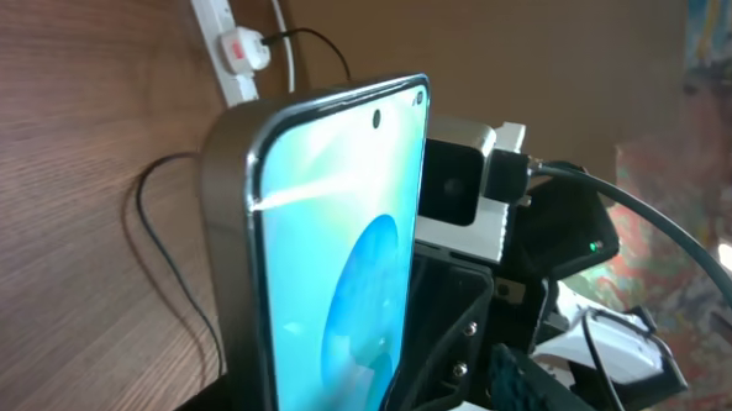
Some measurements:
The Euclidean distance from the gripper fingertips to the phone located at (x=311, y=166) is 56 millimetres.
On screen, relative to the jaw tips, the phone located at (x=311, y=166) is higher.
